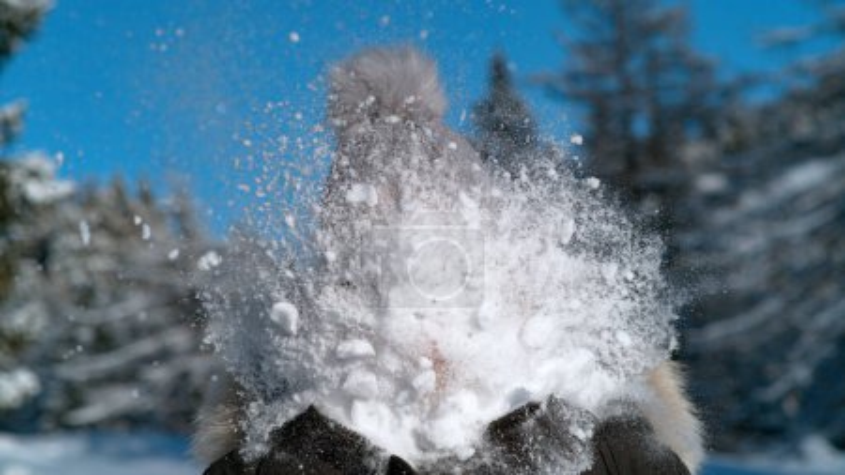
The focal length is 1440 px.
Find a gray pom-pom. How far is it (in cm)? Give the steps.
Location: (385, 87)
Edges: (331, 91), (440, 85)
Size in the image = √((440 − 331)² + (91 − 85)²) = 109 px
Actual size ≈ 12.0 cm
Distance from the camera = focal length × actual size / size in the image = 1440 × 12.0 / 109 = 158.5 cm
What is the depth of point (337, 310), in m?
1.451
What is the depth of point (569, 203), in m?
1.568
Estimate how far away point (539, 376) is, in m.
1.468
